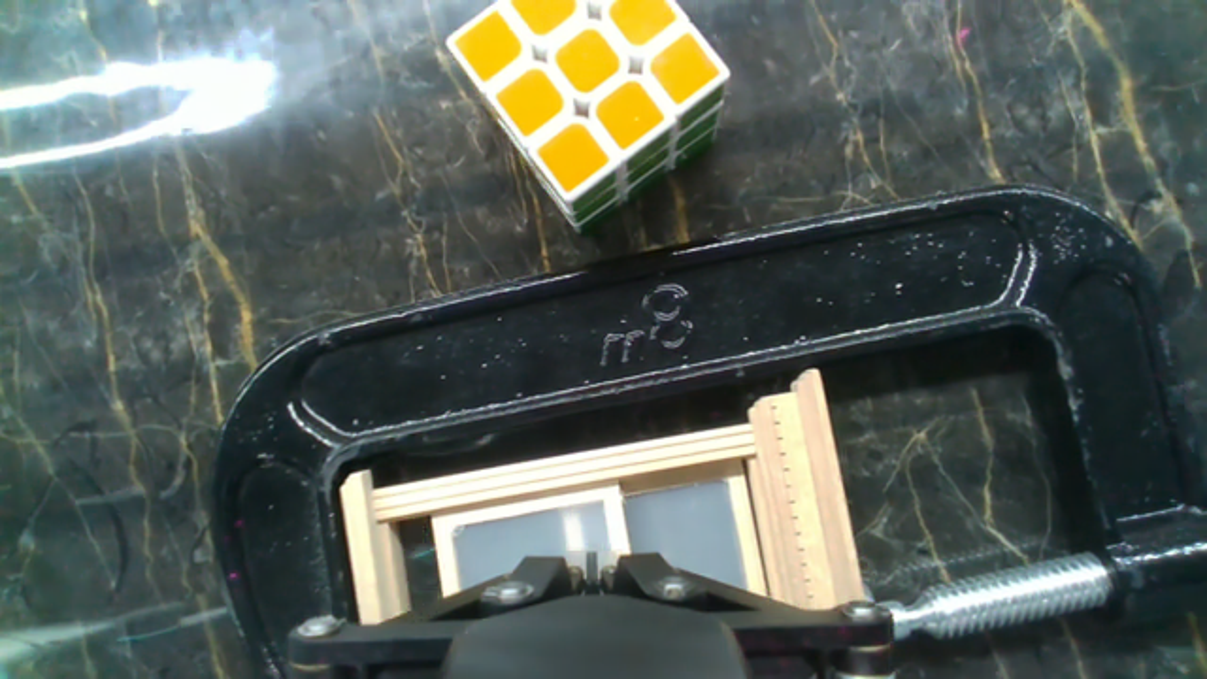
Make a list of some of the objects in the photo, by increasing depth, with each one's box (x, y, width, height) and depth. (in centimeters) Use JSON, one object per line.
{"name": "Rubik's cube", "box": [447, 0, 283, 230], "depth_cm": 22.2}
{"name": "wooden toy window frame", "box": [339, 370, 527, 254], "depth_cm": 25.0}
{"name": "wooden toy window frame", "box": [432, 483, 198, 113], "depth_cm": 26.0}

